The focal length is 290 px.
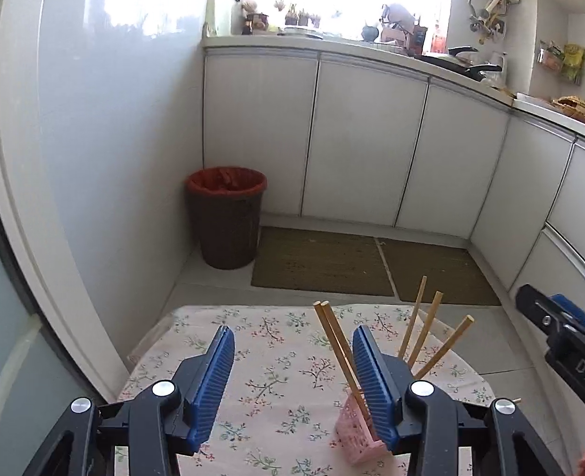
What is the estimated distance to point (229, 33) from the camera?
1.008 metres

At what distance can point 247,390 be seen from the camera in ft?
1.219

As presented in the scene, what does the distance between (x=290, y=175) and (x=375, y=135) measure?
35.8 centimetres

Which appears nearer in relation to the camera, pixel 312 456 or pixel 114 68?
pixel 312 456

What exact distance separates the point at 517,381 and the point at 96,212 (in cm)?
121.7

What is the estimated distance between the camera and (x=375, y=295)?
0.956 metres

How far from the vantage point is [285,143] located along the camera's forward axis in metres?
1.035

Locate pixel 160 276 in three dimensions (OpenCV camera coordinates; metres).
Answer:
(-0.389, 0.107, 0.789)

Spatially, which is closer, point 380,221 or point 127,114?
point 127,114

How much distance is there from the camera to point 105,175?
0.475 meters

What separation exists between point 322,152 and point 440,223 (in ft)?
2.025

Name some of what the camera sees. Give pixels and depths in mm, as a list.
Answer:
- desk [249,472]: 267 mm

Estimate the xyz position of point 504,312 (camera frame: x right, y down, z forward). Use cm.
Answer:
(85.1, 28.1, 91.1)

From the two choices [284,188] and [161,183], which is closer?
[161,183]

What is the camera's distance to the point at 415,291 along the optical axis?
991mm

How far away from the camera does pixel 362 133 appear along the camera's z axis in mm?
998

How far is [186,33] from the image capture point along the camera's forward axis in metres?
0.670

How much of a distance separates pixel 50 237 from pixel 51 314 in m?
0.081
